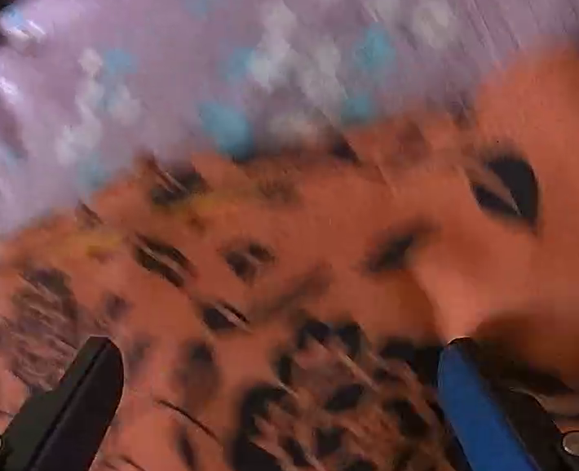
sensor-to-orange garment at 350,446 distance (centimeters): 13.2
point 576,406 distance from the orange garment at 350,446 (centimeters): 6.2
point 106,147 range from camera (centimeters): 29.0
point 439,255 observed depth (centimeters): 13.8
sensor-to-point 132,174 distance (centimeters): 23.4
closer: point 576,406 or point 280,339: point 576,406
